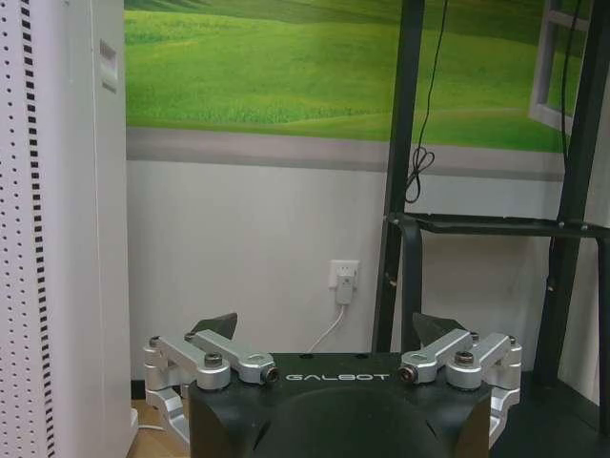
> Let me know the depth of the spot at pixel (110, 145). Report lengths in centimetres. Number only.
65.6
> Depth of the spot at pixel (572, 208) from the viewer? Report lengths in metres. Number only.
1.019
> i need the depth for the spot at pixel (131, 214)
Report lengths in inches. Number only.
39.5
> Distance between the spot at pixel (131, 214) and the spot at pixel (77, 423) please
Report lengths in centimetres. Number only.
56.7
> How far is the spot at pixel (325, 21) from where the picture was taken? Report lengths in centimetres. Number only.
97.7
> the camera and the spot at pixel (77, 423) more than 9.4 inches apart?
Yes.
